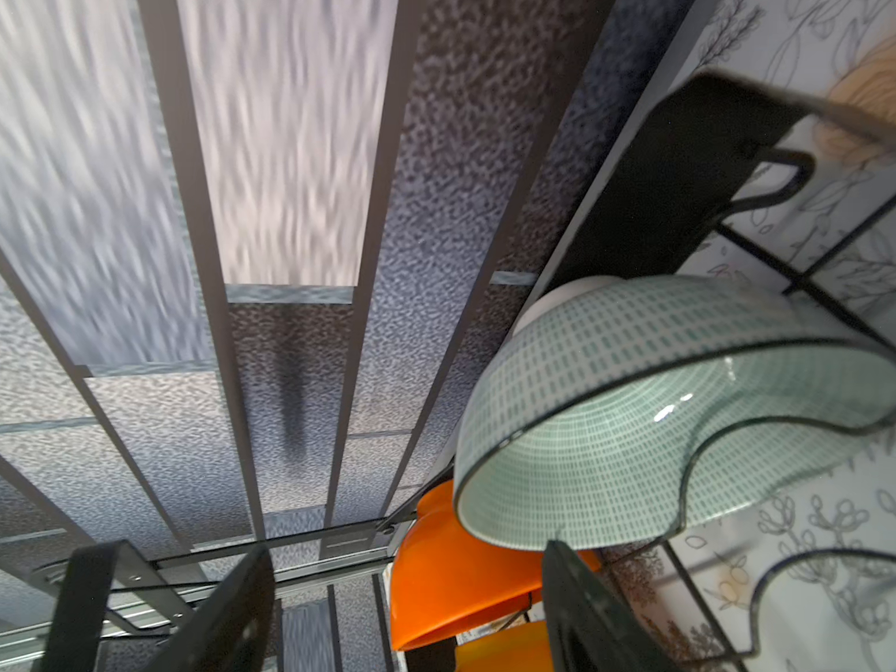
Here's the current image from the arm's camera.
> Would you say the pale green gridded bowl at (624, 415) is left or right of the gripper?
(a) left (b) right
b
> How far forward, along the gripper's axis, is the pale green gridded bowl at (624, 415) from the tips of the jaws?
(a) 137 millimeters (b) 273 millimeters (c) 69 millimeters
c
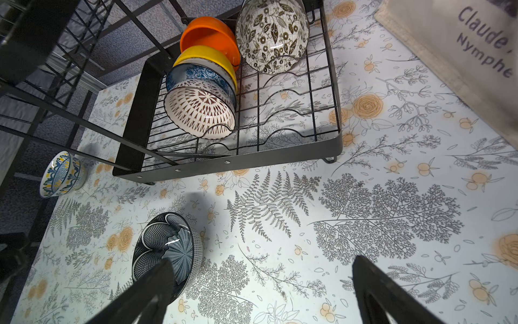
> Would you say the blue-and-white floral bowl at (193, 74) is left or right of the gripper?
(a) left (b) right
a
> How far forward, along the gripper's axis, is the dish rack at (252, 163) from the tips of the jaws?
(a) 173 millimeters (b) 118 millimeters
a
